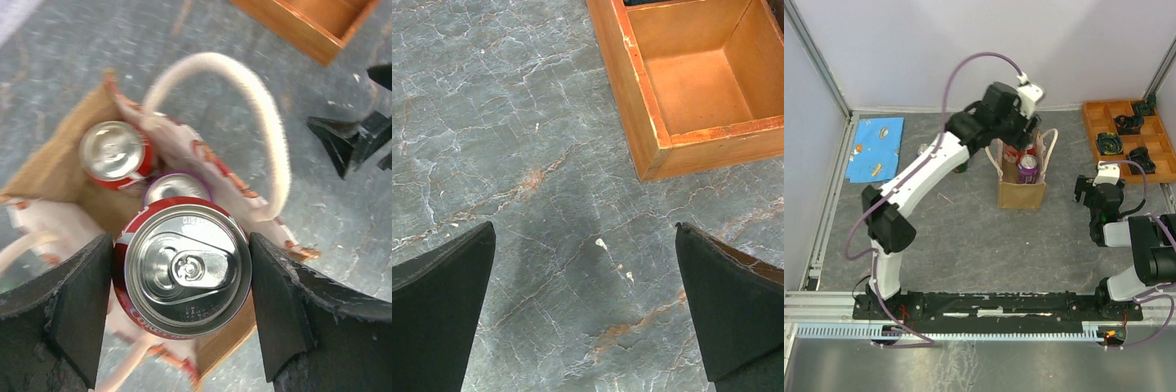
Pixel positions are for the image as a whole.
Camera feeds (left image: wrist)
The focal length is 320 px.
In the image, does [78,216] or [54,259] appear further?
[78,216]

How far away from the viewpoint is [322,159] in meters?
0.40

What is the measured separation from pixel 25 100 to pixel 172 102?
0.621ft

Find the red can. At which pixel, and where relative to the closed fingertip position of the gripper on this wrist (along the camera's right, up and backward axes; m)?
[187, 265], offset (0.004, -0.009, 0.020)

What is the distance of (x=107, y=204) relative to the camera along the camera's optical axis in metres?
0.38

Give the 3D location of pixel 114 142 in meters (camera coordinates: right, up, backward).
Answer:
(-0.072, 0.047, -0.280)

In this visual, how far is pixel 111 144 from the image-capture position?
28.0 cm

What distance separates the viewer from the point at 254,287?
0.14 m

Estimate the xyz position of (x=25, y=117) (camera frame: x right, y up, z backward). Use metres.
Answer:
(-0.218, 0.101, -0.398)

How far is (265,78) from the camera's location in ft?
1.32

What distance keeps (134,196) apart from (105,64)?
177 millimetres

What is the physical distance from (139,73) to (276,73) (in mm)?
174

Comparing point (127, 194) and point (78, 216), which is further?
point (127, 194)

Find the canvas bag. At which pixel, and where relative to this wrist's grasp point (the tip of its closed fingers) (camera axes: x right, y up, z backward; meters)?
[51, 163], offset (-0.116, 0.047, -0.115)

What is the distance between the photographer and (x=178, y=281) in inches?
5.03

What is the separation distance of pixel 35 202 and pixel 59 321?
0.22 metres

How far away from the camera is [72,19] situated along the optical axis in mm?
409

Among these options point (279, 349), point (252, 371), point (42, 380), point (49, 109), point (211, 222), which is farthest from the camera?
point (49, 109)

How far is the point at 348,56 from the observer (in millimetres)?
406
